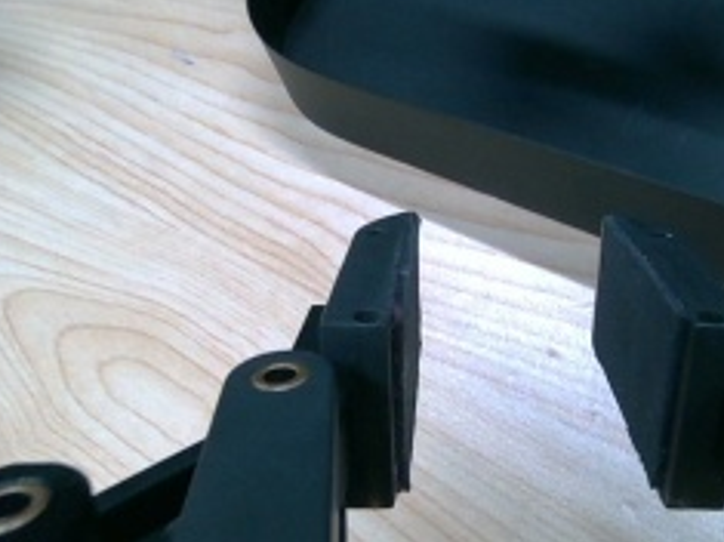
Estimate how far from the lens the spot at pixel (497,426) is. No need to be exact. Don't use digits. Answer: fifteen centimetres
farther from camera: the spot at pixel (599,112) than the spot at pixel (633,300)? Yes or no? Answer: yes
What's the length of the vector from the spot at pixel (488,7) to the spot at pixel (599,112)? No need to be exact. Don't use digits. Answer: seven centimetres
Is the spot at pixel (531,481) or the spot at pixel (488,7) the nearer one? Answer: the spot at pixel (531,481)
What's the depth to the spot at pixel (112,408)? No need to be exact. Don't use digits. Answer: eighteen centimetres
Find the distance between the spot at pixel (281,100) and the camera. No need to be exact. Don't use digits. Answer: twenty-four centimetres
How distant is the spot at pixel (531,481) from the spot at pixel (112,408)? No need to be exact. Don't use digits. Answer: eleven centimetres
